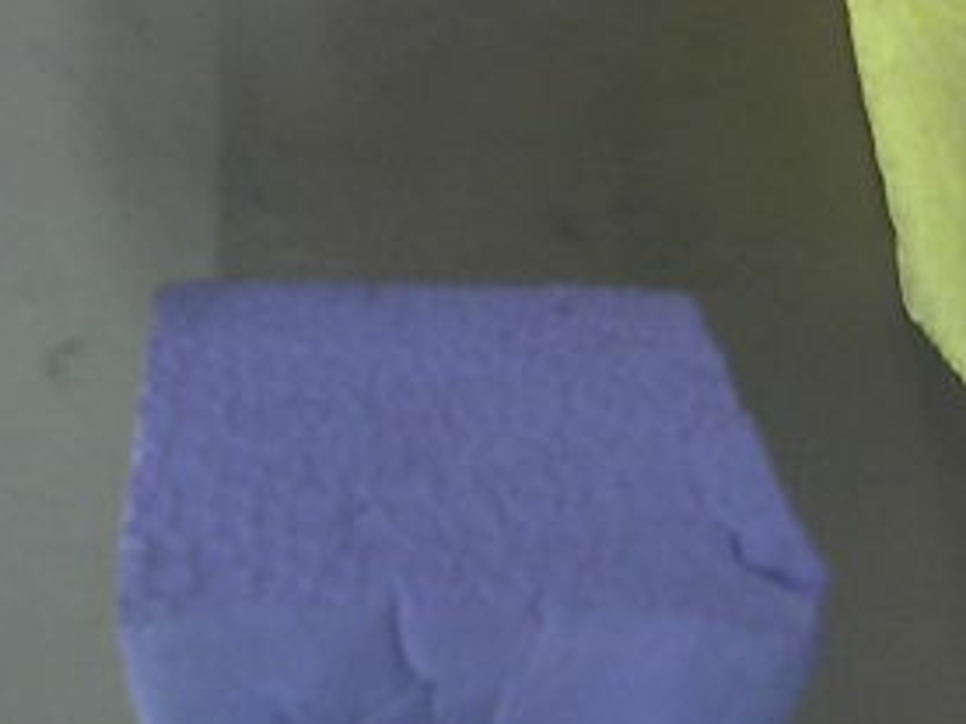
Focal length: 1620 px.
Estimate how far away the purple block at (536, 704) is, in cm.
13.4
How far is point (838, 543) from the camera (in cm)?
24.3
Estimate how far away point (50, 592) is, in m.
0.242
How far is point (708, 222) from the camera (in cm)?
22.2
